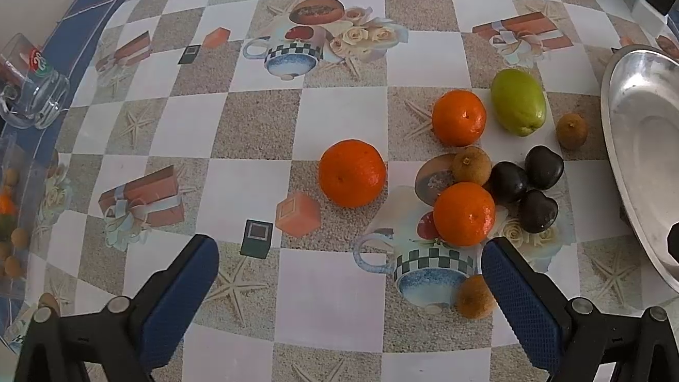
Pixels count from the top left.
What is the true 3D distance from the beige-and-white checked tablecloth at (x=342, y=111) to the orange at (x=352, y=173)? around 7.1 cm
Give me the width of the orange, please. around 4.0 cm
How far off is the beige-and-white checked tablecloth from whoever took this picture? around 23.5 cm
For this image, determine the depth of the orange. around 17.7 cm
